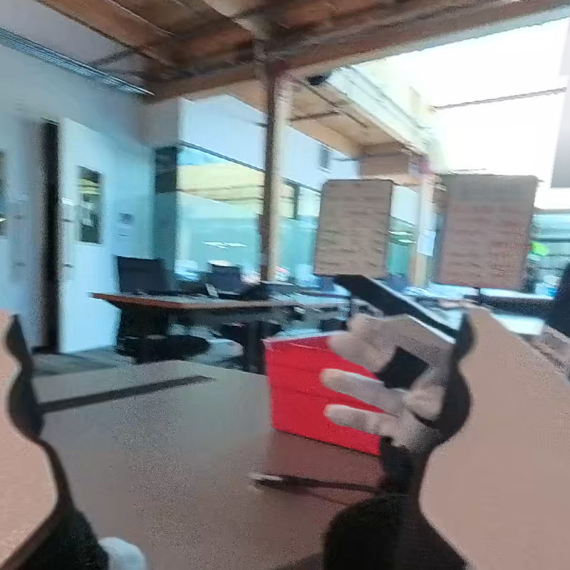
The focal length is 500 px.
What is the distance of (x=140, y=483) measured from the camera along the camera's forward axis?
38.6 centimetres

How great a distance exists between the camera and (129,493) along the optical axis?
0.36 metres

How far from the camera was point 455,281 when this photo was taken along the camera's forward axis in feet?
5.14

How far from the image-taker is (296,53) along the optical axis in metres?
5.16

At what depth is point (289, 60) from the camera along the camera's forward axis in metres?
5.17

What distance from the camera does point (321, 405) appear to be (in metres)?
0.53

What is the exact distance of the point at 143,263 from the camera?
3.44 metres
